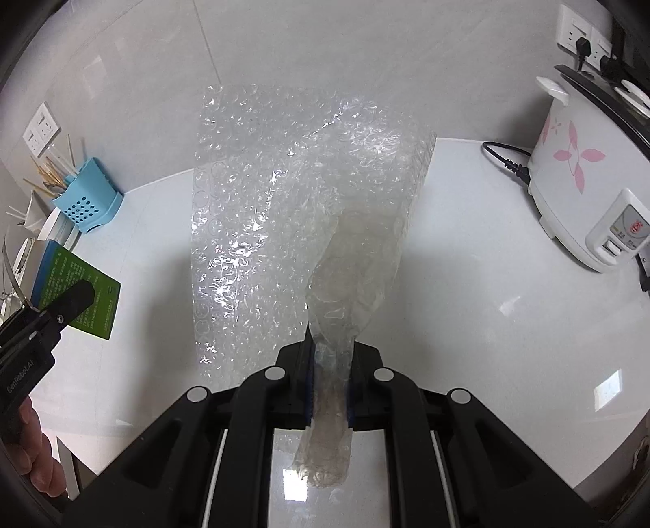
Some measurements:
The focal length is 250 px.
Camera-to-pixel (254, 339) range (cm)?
12.7 cm

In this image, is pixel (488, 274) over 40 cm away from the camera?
Nope

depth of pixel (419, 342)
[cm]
20.6 cm

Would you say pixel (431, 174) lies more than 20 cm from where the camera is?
Yep

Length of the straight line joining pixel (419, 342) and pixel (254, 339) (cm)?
14.7 cm

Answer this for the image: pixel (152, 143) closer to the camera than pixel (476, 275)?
Nope

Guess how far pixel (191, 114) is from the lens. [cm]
29.1 cm

